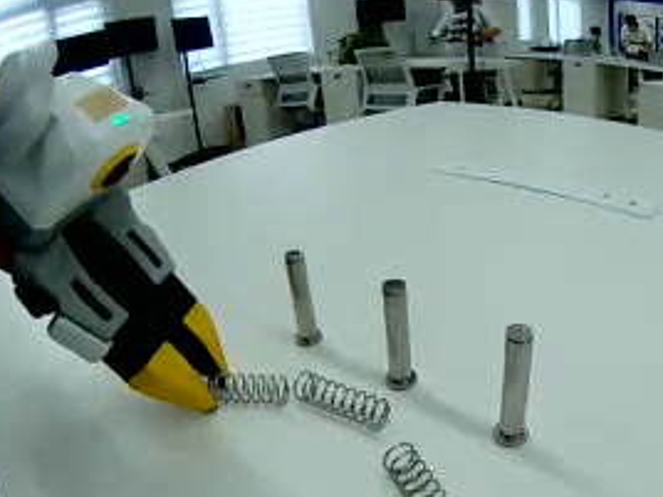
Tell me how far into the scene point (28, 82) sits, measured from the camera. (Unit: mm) about 179 mm
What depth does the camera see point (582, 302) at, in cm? about 32.7 cm
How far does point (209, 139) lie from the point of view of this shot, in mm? about 4780 mm
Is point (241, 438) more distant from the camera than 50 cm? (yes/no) no
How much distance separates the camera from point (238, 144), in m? about 4.901 m
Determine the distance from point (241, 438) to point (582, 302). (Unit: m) about 0.240 m
